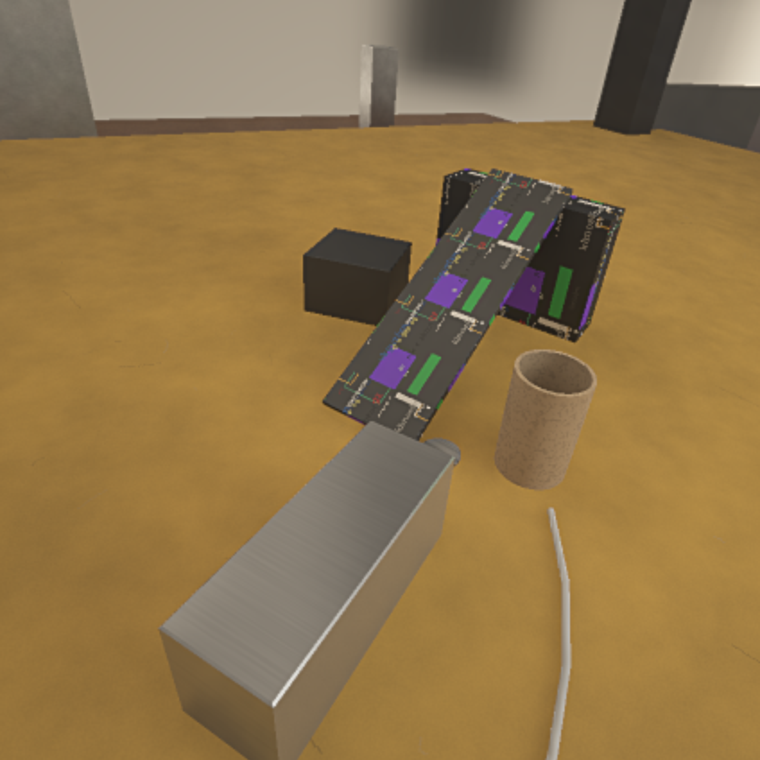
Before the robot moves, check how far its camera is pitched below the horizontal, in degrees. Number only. 36
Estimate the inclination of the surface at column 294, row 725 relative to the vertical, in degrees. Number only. 0
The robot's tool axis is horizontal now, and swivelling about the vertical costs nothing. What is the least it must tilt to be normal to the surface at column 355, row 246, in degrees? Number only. 90
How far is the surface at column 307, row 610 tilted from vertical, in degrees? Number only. 90
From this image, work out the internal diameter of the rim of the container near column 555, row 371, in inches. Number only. 1.5
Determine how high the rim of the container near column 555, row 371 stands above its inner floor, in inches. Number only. 2.2
